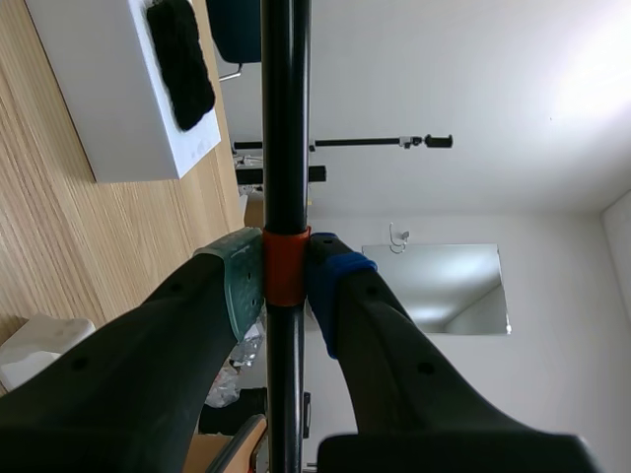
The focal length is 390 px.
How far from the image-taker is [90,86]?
28.5 cm

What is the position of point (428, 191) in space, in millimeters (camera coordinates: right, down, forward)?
(666, -266, 2412)

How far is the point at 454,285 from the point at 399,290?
1.160 ft

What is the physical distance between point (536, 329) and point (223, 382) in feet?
6.198

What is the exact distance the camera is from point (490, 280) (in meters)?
2.504

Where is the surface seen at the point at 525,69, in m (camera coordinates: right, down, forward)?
(0.821, -0.663, 1.532)

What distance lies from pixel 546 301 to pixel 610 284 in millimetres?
407

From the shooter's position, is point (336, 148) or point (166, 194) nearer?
point (166, 194)

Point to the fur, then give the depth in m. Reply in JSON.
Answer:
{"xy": [179, 61], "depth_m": 0.305}

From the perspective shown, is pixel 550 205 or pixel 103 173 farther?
pixel 550 205

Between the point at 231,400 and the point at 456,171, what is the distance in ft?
5.961

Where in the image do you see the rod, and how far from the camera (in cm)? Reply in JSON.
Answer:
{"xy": [284, 118], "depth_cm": 10.0}

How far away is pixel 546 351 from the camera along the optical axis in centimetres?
231.2

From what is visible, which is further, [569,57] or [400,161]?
[400,161]

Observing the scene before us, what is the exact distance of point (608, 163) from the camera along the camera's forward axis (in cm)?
205.2

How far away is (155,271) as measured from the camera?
0.428 metres

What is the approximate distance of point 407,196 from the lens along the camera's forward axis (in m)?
2.475

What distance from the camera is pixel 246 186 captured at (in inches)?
83.25

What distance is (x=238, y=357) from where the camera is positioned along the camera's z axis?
7.203 ft
